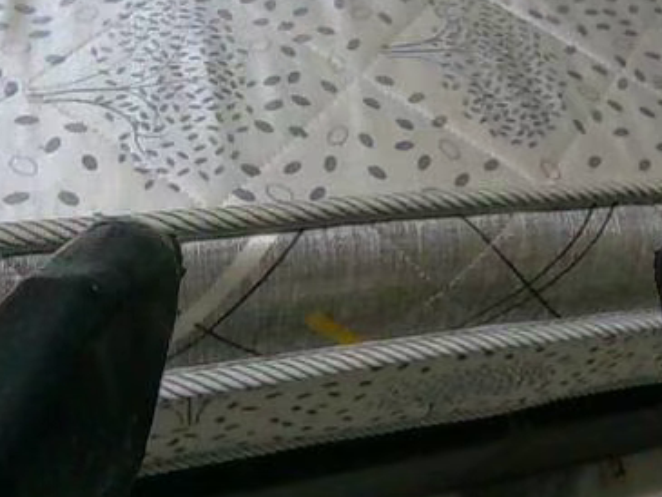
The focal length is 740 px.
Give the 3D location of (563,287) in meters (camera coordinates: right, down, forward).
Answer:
(0.106, 0.018, 0.334)

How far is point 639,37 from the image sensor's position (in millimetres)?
391

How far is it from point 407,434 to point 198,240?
0.229 meters

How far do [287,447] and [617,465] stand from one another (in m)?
0.427

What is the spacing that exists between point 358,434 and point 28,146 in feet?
0.797

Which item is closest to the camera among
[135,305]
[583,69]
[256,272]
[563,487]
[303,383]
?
[135,305]

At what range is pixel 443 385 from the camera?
382 millimetres

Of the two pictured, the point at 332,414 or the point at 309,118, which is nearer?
the point at 309,118

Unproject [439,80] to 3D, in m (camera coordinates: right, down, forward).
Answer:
(0.052, -0.079, 0.343)

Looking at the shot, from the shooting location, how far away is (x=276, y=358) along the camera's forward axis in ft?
1.057

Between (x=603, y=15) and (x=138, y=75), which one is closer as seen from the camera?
(x=138, y=75)

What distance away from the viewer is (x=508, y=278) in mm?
323

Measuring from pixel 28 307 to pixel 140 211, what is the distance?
21.5cm

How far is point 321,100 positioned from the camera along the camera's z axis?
1.062 ft

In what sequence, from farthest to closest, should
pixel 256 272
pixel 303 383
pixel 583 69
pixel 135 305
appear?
pixel 583 69 > pixel 303 383 > pixel 256 272 > pixel 135 305

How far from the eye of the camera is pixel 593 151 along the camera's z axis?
34.0 cm

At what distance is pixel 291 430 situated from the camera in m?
0.396

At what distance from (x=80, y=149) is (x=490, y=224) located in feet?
0.552

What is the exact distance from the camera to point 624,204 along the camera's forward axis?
1.077 feet

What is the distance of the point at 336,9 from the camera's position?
356mm

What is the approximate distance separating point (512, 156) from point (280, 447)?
0.209 meters

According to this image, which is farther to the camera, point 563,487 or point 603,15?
point 563,487

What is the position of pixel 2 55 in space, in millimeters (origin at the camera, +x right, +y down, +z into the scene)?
(-135, -80, 306)
